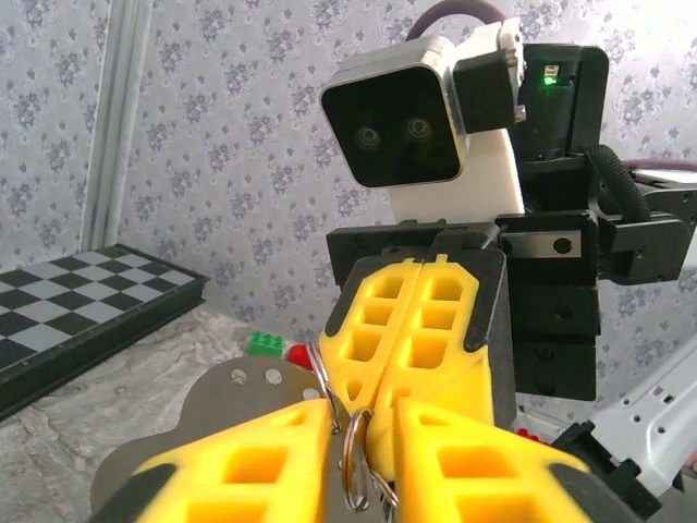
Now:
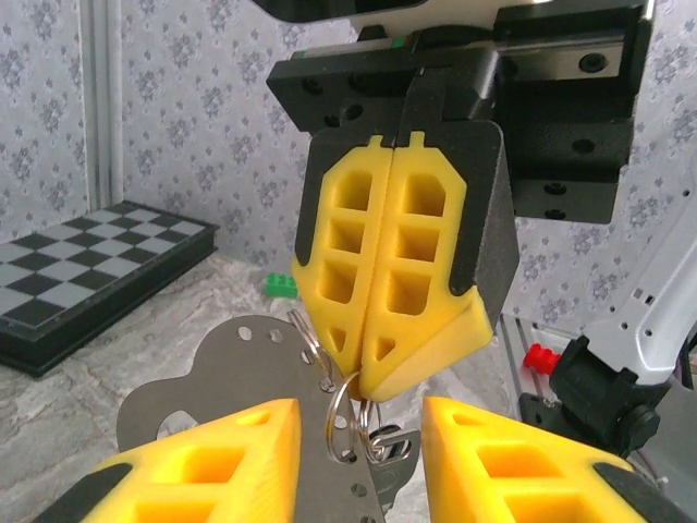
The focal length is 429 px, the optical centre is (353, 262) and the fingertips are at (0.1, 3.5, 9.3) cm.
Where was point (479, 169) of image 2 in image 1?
[489, 274]
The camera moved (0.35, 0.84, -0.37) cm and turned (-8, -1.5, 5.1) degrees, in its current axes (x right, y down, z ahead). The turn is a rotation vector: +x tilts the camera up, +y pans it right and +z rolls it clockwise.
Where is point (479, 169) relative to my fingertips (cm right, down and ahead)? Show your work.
Same point in image 1: (489, 274)
Lens distortion: small
With the camera's turn undone = (489, 274) rotated by (8, 1.5, -5.1) degrees = (500, 201)
Parallax in y = 201 - 169 = 32 px
Pixels from centre = 201 - 262 = -61 px
Depth = (focal length · move down - pixels from centre · move ahead) / parallax = (429 · 0.84 - (-61) · (-0.37)) / 32 = (360.36 - 22.57) / 32 = 337.79 / 32 = 10.6 cm
Right of the camera = (x - centre x) · depth / focal length = (479 - 353) · 10.6 / 429 = 3.1 cm
Down from the camera = (y - centre y) · depth / focal length = (169 - 262) · 10.6 / 429 = -2.3 cm
From the fingertips = (right, down, depth) - fingertips = (3.1, -2.3, 10.6) - (0.1, 3.5, 9.3) = (3.0, -5.8, 1.3) cm
Would the fingertips close on that exact spot? no
